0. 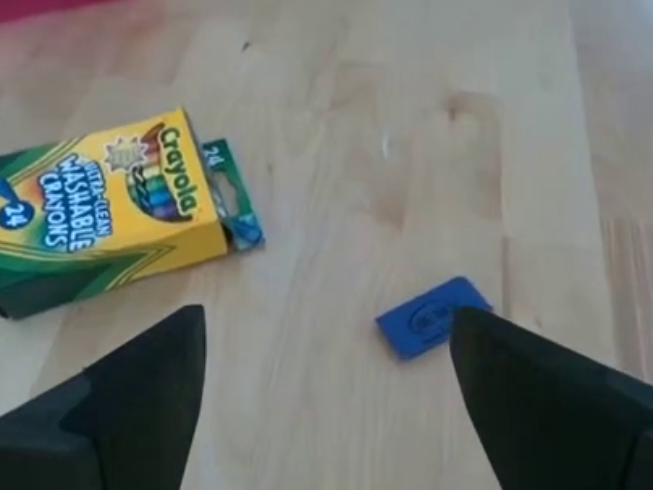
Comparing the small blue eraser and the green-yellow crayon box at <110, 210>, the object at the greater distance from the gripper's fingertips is the green-yellow crayon box.
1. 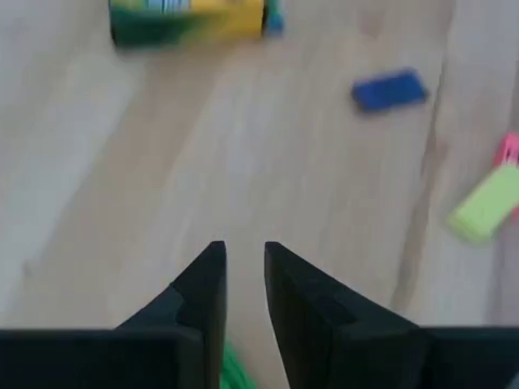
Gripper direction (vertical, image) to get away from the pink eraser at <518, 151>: down.
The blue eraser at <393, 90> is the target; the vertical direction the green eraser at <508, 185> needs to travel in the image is up.
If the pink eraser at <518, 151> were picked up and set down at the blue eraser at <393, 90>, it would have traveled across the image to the left.
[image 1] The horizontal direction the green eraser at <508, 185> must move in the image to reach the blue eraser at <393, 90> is left.
